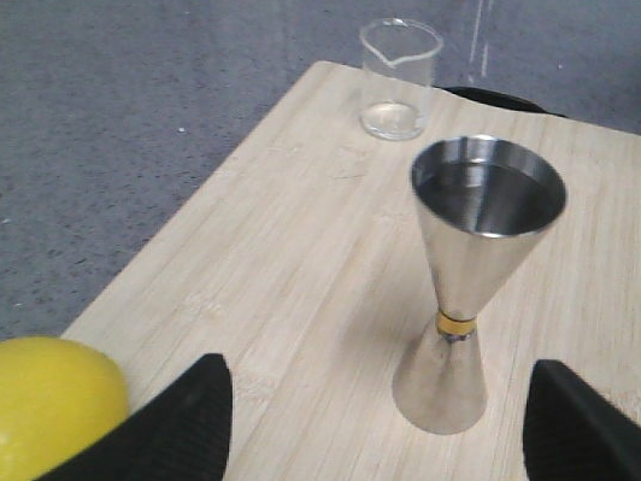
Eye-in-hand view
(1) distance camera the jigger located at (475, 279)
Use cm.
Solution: 18
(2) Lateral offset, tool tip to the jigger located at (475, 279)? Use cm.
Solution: right: 3
